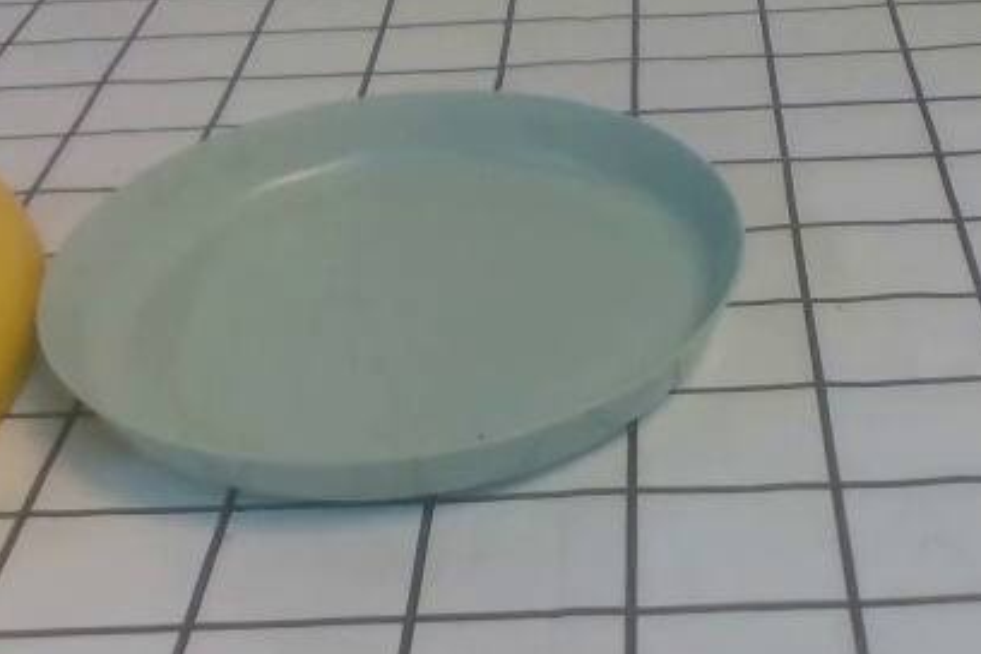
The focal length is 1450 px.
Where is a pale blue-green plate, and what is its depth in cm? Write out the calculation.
Location: (409, 296)
Opposite edges: (38, 312), (732, 281)
Apparent span = √((732 − 38)² + (312 − 281)²) = 695 px
Actual span ≈ 19.1 cm
Distance from the camera = focal length × actual span / apparent span = 1450 × 19.1 / 695 = 39.8 cm
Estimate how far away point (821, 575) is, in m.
0.34
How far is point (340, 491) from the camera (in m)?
0.36
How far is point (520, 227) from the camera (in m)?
0.46
